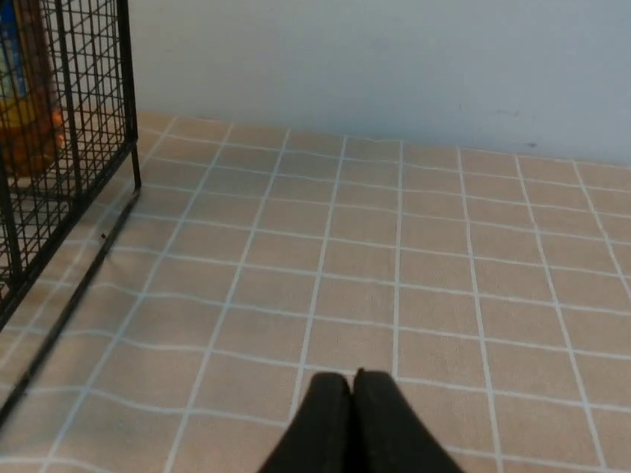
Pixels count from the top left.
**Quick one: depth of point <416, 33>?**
550mm

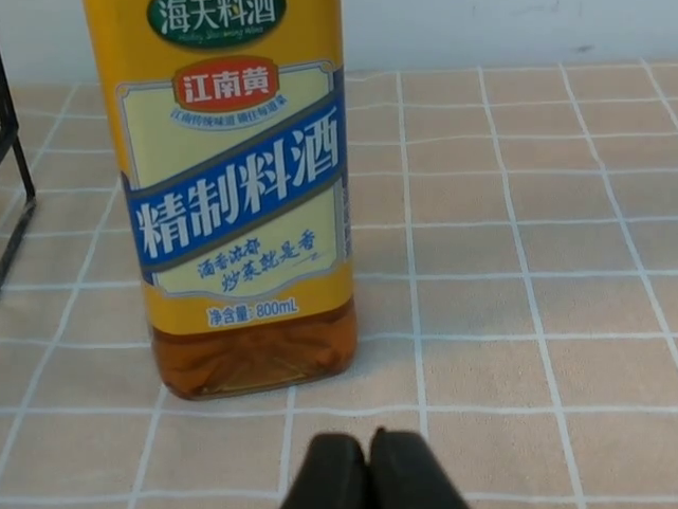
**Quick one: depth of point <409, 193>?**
447mm

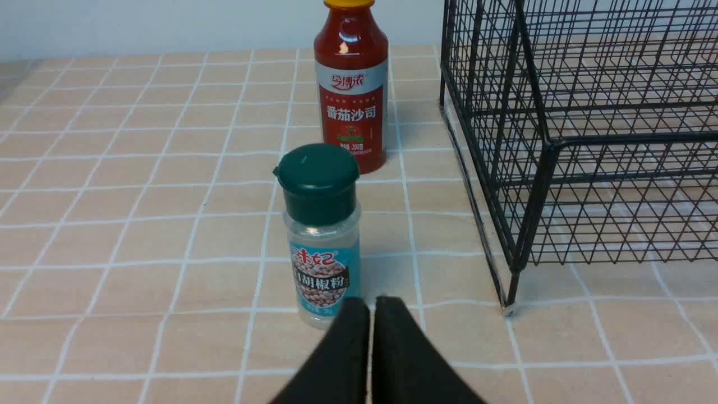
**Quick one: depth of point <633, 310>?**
285mm

